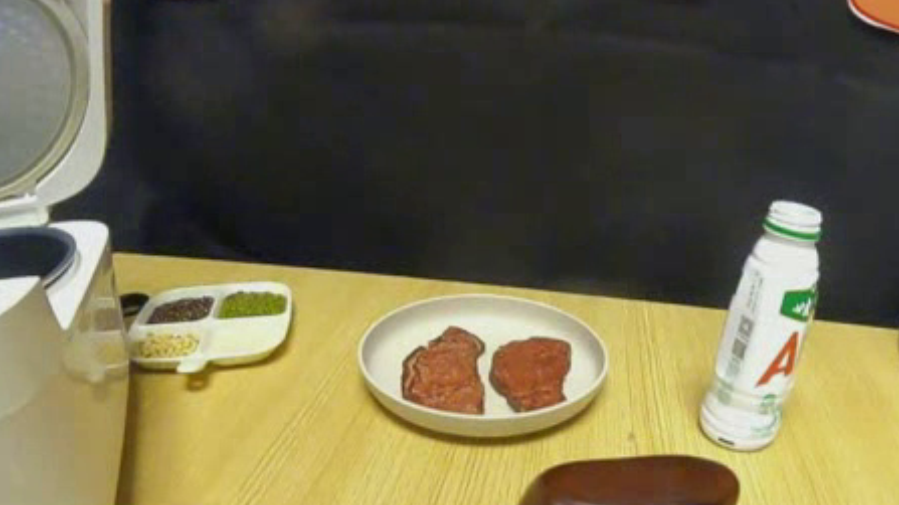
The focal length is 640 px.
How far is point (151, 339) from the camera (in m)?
0.534
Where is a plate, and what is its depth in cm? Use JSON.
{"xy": [501, 318], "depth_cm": 59.8}
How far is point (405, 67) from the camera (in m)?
0.659
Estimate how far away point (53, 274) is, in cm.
31.4
